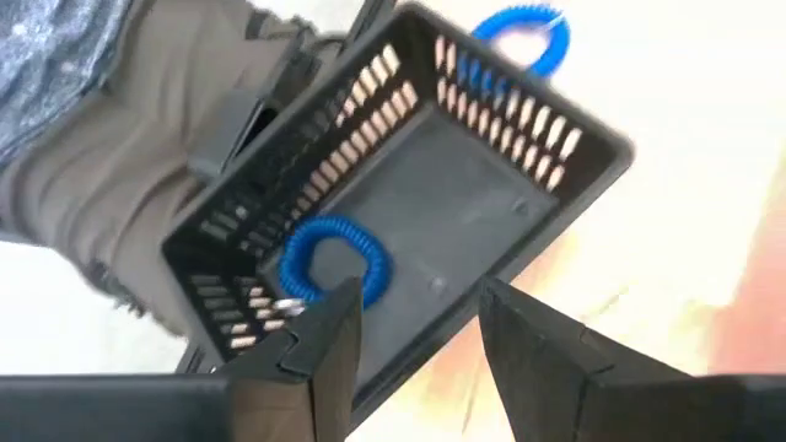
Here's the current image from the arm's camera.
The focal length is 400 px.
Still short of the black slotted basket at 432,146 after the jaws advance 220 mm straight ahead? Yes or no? No
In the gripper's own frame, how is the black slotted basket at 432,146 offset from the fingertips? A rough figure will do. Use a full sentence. It's 1 cm to the right, 2 cm up and 11 cm forward.
